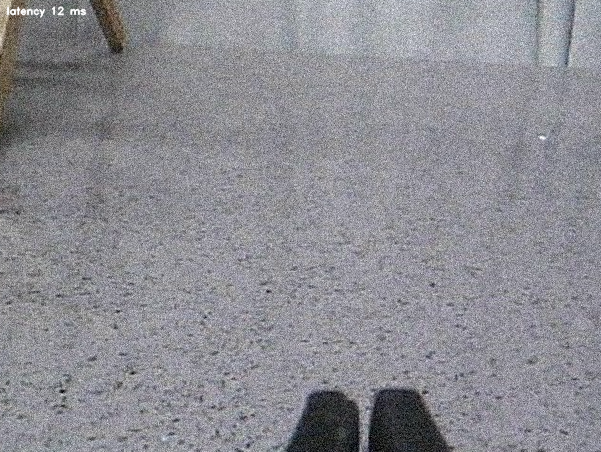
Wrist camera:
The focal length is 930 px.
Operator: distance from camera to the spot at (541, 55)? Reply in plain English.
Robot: Around 75.2 cm.
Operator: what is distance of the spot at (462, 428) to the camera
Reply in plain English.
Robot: 28.6 cm, roughly.
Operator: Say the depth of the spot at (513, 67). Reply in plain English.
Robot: Roughly 72.7 cm.
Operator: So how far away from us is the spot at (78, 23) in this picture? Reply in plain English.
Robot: The depth is 77.3 cm.
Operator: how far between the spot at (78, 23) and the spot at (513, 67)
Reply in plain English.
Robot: Approximately 35.5 cm.
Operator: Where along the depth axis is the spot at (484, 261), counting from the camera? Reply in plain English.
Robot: Roughly 39.4 cm from the viewpoint.
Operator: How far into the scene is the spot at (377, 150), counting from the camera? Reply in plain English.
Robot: I'd estimate 53.4 cm.
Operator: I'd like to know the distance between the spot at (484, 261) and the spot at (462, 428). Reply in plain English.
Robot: About 12.2 cm, straight-line.
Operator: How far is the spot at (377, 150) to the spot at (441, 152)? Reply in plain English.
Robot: The distance is about 3.7 cm.
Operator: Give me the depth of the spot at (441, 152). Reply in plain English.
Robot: 53.3 cm from the camera.
